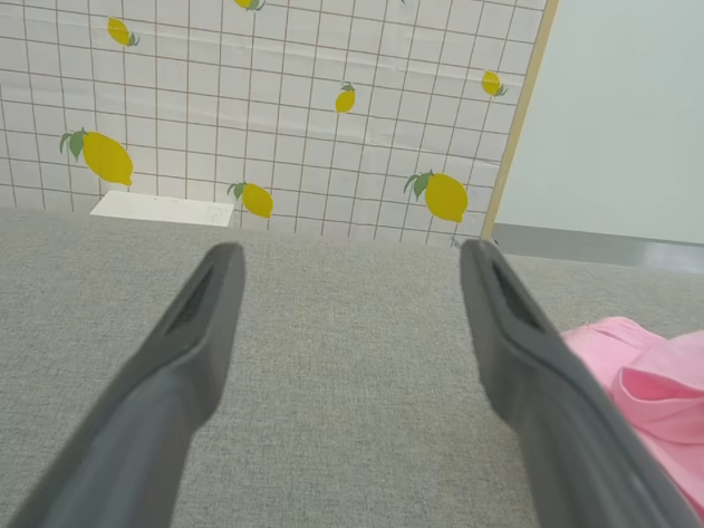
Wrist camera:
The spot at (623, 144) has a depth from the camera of 1090mm.
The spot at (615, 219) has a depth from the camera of 1187mm.
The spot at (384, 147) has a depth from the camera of 914mm.
